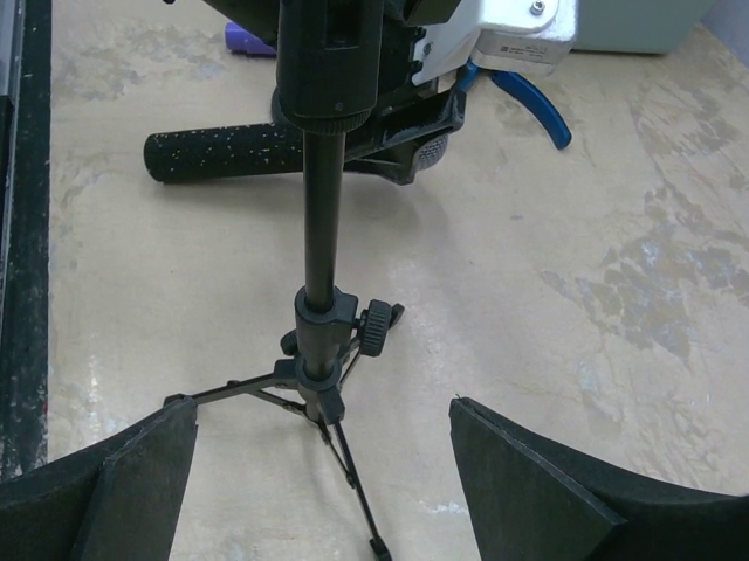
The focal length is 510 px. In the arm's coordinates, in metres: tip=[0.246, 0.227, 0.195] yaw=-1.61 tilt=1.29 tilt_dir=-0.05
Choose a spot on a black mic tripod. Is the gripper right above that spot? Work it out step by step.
Black mic tripod: pixel (330, 29)
Where the gripper would land: (315, 510)
Gap right in the picture ≈ 0.000 m
Gap up in the picture ≈ 0.051 m
Picture right, in the arm's axes = (cos(yaw), sin(yaw)) = (cos(-1.61), sin(-1.61)) = (-0.039, -0.999)
Picture up, in the arm's axes = (-sin(yaw), cos(yaw)) = (0.999, -0.039)
Move = gap right × picture right + gap up × picture up = 0.000 × (-0.039, -0.999) + 0.051 × (0.999, -0.039) = (0.051, -0.002) m
Goal = tip + move = (0.246, 0.227) + (0.051, -0.002) = (0.297, 0.225) m
Distance to move = √(0.051² + (-0.002)²) = 0.051 m
Lined up (within 0.02 m)? 0.051 ≥ 0.02, so no
